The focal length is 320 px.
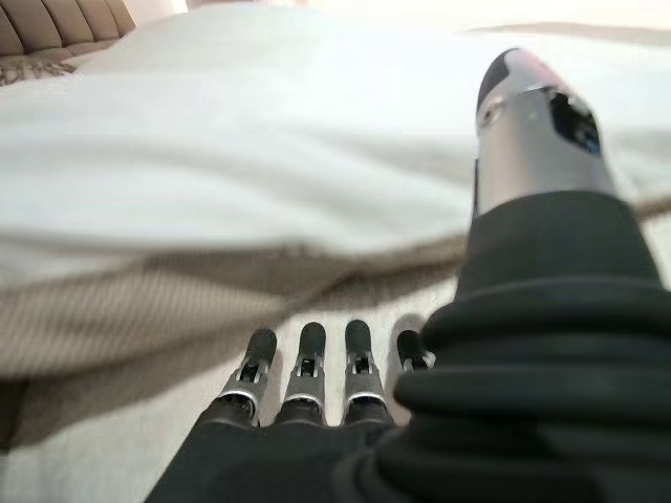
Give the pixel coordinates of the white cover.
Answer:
[263,137]

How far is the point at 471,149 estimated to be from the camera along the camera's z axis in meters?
0.152

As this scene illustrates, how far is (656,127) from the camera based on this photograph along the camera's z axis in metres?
0.181

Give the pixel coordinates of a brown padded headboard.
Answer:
[52, 25]
